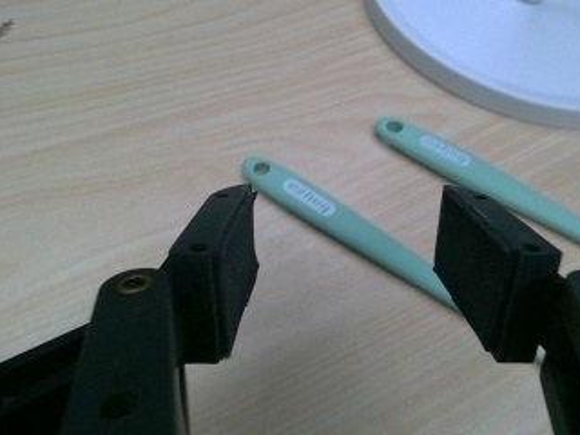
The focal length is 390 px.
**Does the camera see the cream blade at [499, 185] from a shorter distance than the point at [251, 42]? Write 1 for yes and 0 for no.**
1

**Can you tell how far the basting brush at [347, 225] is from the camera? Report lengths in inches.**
I'd say 6 in.

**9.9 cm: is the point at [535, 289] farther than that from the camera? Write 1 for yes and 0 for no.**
0

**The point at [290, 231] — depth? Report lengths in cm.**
16 cm or so.

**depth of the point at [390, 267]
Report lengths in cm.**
Estimated at 15 cm.

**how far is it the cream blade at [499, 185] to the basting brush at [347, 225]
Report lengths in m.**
approx 0.07 m

